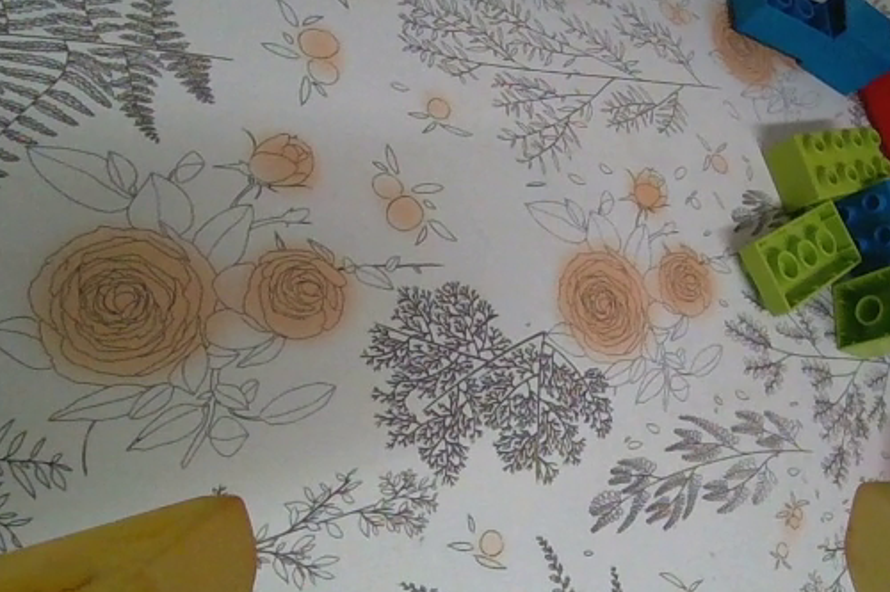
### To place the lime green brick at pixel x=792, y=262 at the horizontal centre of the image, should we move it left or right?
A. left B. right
A. left

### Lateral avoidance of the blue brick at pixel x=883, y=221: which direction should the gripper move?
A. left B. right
A. left

